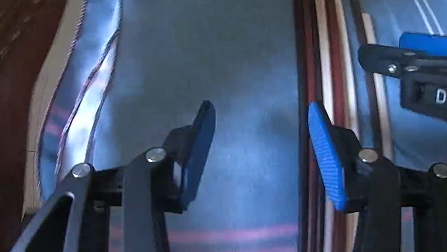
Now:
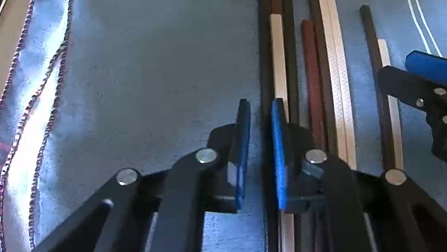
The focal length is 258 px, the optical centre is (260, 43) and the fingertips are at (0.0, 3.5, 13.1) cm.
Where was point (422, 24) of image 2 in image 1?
[421, 1]
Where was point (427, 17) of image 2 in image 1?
out of view
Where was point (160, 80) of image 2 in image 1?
[194, 55]
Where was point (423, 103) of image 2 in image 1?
[395, 68]
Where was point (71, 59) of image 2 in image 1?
[124, 44]
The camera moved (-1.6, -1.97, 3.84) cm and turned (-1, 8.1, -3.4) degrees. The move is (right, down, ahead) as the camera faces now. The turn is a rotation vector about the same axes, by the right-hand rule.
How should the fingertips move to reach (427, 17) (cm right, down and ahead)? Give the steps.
Match in image 1: out of view, so can't triangulate
Depth ≈ 21.1 cm
Right of the camera ≈ 16.3 cm
Down from the camera ≈ -2.5 cm
From the fingertips = (right, down, depth) - fingertips = (16.3, -2.5, 21.1) - (0.0, 3.5, 13.1) = (16.3, -6.0, 8.0) cm
Between the fingers? no
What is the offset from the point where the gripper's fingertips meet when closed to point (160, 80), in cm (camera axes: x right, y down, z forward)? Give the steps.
Match in image 1: (194, 55)
Lens distortion: too large to triangulate
Depth ≈ 13.5 cm
Right of the camera ≈ -5.6 cm
Down from the camera ≈ 2.1 cm
From the fingertips = (right, down, depth) - fingertips = (-5.6, 2.1, 13.5) - (0.0, 3.5, 13.1) = (-5.6, -1.4, 0.4) cm
Between the fingers? no
